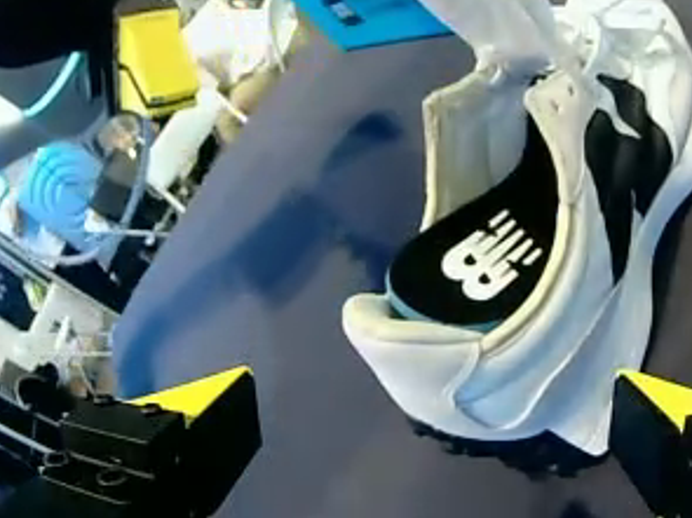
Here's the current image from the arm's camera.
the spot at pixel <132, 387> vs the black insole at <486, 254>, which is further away The spot at pixel <132, 387>.
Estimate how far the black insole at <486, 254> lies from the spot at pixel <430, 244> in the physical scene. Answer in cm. 2.4 cm.
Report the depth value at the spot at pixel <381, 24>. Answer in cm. 55.7 cm.
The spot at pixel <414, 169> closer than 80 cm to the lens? Yes.
